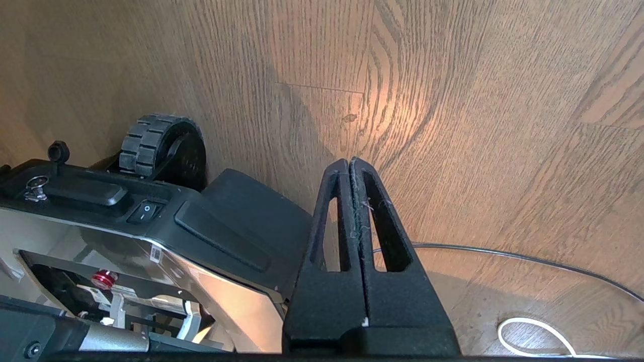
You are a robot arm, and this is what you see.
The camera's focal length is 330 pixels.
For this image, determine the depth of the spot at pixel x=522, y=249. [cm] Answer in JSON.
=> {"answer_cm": 53.2}
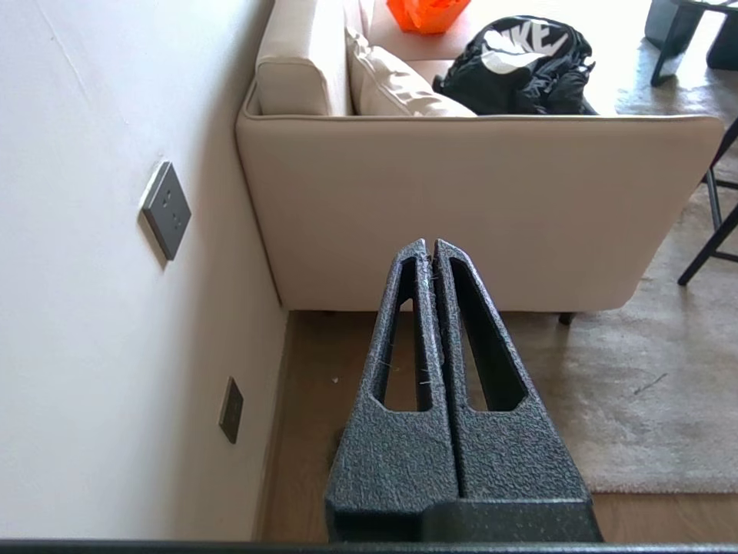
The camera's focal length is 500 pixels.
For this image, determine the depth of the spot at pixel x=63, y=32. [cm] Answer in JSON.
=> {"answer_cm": 41.7}
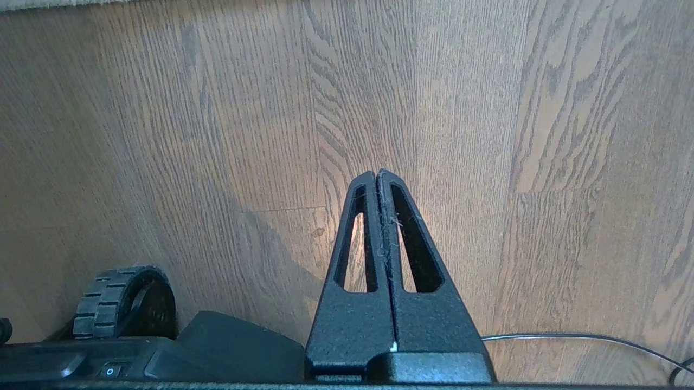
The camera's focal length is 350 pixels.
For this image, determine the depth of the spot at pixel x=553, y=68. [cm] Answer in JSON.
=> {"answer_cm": 40.9}
